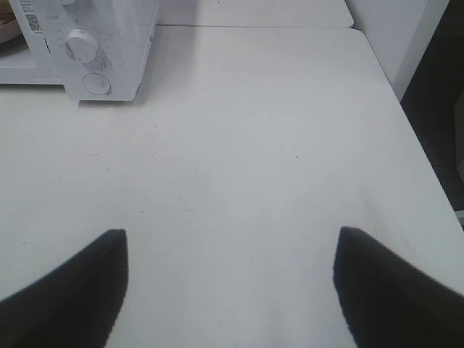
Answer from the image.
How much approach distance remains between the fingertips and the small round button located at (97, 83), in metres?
Approx. 0.406 m.
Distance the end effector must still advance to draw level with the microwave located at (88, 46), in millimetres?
Approx. 361 mm.
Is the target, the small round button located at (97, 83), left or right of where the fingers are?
Left.
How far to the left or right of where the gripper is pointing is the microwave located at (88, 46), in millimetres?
166 mm to the left.
